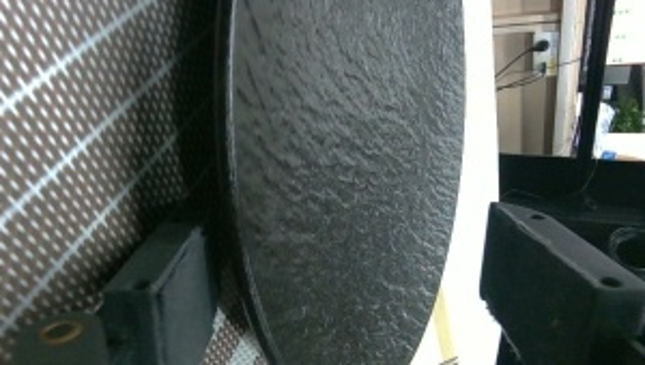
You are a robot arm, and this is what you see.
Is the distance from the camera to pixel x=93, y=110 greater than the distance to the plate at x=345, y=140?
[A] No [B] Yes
A
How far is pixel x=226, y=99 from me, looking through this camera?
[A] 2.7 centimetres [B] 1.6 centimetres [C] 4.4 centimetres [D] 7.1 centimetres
D
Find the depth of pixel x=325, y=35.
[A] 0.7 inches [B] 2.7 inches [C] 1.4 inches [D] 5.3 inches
D
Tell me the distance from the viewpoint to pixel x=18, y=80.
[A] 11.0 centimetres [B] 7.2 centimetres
B
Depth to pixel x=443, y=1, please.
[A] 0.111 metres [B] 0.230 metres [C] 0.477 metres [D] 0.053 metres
B
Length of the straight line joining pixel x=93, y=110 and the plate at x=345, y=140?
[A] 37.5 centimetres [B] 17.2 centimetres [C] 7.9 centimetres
C
